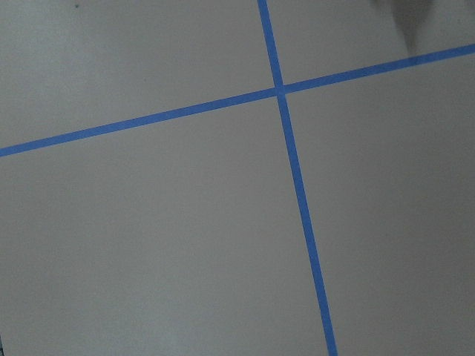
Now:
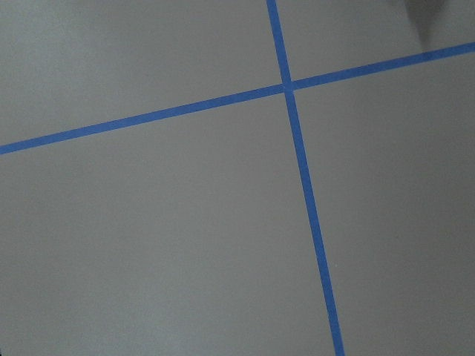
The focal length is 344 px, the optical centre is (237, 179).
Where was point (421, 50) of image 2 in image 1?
[408, 55]
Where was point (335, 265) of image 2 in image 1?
[327, 262]
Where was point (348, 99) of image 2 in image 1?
[338, 102]
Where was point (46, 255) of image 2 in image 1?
[47, 253]
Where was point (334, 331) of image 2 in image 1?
[325, 327]
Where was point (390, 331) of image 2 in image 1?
[379, 327]
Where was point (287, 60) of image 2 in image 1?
[279, 65]
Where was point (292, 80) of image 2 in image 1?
[284, 84]
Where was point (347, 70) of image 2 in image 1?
[337, 75]
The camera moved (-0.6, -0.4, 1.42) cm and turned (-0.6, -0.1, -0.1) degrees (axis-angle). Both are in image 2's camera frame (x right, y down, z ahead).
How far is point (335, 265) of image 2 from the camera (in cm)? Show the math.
Match in image 1: (327, 262)
Lens distortion: small
With the camera's turn undone = (327, 262) rotated by (0.6, 0.1, 0.1) degrees = (327, 258)
Shift in x = 327 - 335 = -8 px, too small to triangulate
Depth ~ 38.1 cm
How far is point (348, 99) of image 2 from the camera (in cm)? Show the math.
Match in image 1: (338, 102)
Lens distortion: small
With the camera's turn undone = (338, 102) rotated by (0.6, 0.1, 0.1) degrees = (339, 98)
Shift in x = 339 - 348 = -9 px, too small to triangulate
Depth ~ 37.2 cm
